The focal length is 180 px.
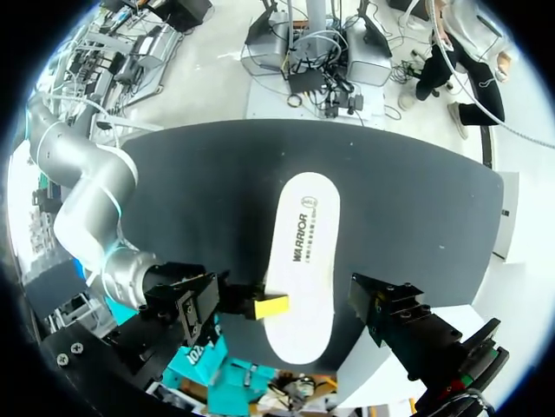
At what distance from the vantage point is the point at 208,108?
1.065 metres

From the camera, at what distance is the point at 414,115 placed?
2.820 feet

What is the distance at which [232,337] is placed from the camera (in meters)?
0.432

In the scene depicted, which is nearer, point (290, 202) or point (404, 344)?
point (404, 344)

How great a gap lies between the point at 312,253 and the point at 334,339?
0.346m

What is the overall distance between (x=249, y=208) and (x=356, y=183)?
8.08 inches

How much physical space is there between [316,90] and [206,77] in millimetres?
865

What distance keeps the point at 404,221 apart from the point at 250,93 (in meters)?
1.073

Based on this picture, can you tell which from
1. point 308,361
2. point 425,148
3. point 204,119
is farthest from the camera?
point 204,119

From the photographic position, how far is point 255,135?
1.054 feet

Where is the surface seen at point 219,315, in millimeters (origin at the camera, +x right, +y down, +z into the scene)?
(-171, 277, 422)

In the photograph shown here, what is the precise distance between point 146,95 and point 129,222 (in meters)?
1.527

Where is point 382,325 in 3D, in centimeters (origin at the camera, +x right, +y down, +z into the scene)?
(4.4, 4.9, 6.1)

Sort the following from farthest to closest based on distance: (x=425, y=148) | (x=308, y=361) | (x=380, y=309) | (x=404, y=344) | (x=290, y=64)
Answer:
(x=290, y=64) → (x=425, y=148) → (x=308, y=361) → (x=380, y=309) → (x=404, y=344)

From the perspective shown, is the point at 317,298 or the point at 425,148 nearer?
the point at 317,298

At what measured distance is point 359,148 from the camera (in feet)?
0.957

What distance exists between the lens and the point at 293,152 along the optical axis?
0.315m

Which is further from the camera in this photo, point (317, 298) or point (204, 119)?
point (204, 119)

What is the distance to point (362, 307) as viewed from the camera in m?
0.083

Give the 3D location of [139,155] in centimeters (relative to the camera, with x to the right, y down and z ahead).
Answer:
(-41.4, -16.6, 38.8)

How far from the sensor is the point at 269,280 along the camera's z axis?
19.3cm

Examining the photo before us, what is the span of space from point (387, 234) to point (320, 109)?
82.7 cm

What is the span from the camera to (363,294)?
8.2 cm
